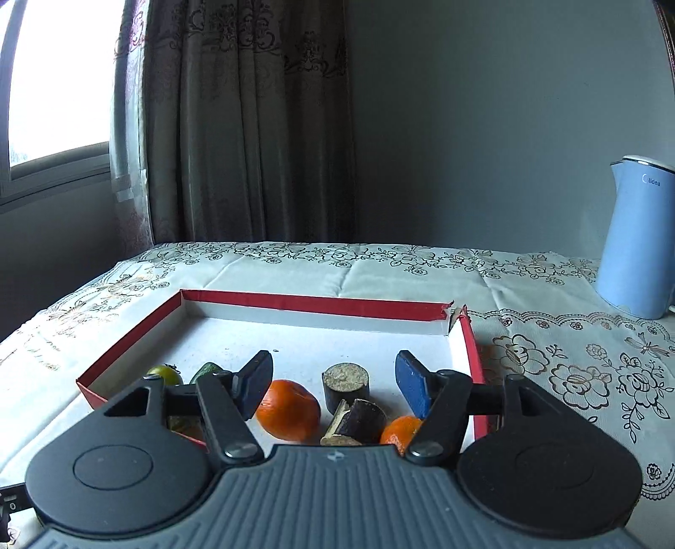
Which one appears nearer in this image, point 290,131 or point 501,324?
point 501,324

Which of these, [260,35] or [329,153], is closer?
[260,35]

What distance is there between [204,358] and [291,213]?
784 mm

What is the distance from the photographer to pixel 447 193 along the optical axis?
104.5 cm

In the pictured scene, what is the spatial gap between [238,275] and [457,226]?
85.7cm

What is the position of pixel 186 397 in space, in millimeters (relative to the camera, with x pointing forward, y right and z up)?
(84, -45, -35)

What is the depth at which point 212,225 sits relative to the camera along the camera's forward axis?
2.554 ft

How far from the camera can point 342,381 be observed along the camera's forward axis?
8.34 inches

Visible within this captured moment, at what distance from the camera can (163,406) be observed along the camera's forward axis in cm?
7.1

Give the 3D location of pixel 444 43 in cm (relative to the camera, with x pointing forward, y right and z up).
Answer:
(84.1, 39.3, 84.9)

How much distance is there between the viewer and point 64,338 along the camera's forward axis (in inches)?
11.84

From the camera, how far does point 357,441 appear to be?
0.547 feet

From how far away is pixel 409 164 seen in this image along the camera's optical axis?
1.09 metres

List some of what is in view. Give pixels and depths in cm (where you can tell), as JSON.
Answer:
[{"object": "curtain", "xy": [244, 118], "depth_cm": 79.0}, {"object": "red box", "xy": [311, 300], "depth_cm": 32.4}, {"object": "green round fruit", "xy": [165, 373]}, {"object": "window", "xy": [55, 80]}, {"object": "blue electric kettle", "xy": [637, 240]}]

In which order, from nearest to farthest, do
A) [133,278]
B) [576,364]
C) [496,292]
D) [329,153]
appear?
1. [576,364]
2. [496,292]
3. [133,278]
4. [329,153]

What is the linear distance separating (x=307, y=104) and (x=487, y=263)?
0.88 metres

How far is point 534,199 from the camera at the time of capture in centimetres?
85.9

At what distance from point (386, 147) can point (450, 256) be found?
0.76 meters
